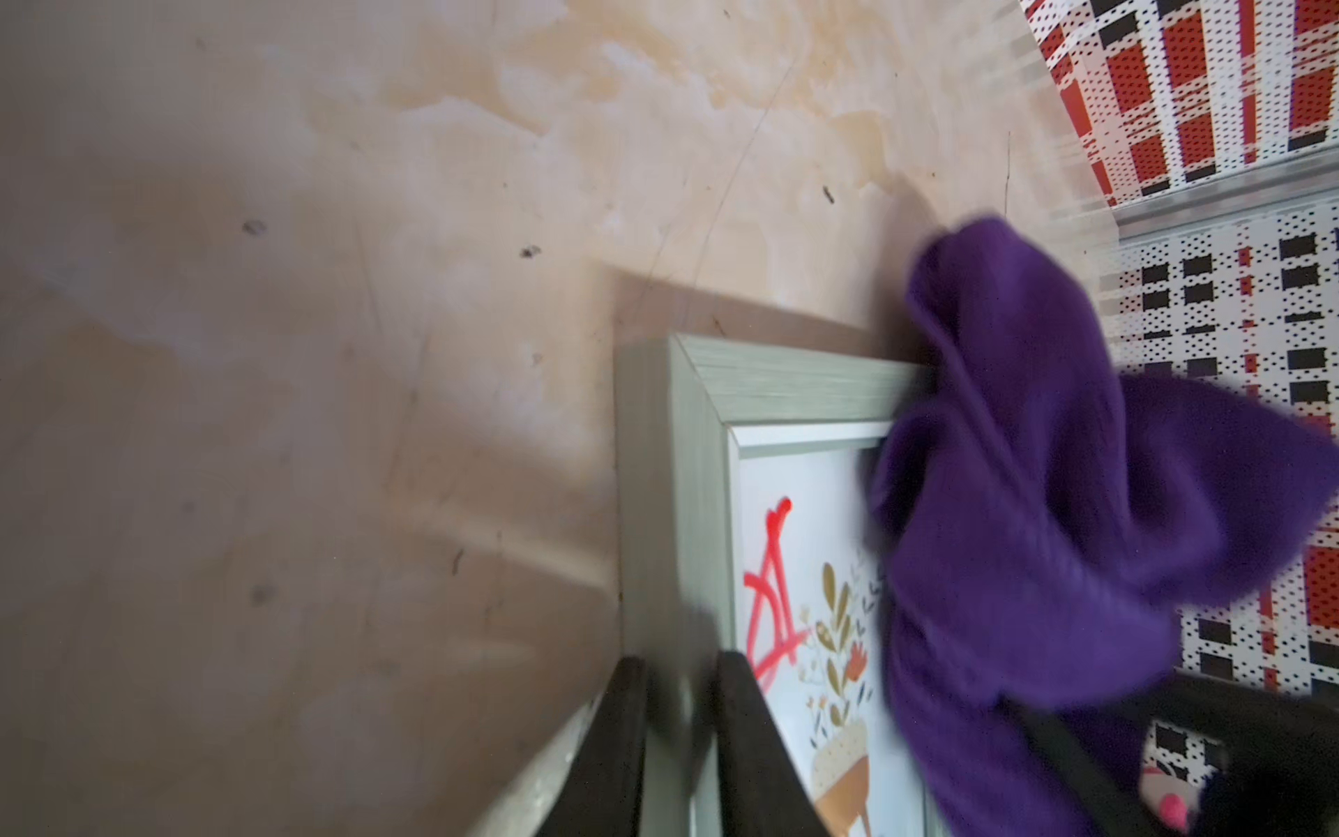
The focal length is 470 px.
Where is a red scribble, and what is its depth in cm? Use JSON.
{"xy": [788, 640], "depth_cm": 13.0}
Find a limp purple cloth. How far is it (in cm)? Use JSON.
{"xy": [1085, 498], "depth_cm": 13.3}
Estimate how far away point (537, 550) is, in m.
0.090
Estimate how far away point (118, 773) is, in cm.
5.5
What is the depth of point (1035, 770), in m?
0.147
